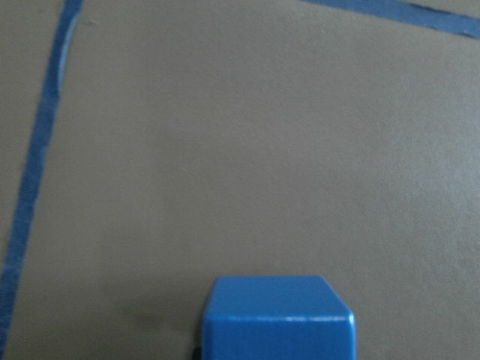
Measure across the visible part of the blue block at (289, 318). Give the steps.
True size ~ 4.8 cm
Opposite edges: (202, 318), (353, 318)
Apparent size = 353 - 202 = 151 px
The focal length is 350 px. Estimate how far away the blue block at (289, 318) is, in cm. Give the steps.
Depth = focal length * true size / apparent size = 350 * 4.8 / 151 = 11.1 cm
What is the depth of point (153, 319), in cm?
16.8
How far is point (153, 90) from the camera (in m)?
0.169
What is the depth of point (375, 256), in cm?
16.8
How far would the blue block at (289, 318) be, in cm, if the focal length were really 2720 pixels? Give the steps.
Depth = focal length * true size / apparent size = 2720 * 4.8 / 151 = 86.5 cm
